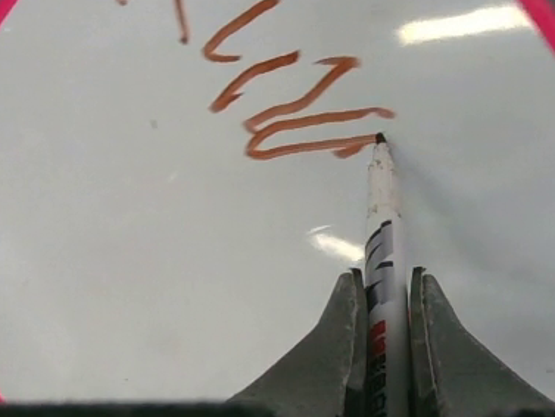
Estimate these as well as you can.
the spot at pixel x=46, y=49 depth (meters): 0.235
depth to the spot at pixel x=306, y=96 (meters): 0.191
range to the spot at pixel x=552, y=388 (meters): 0.179
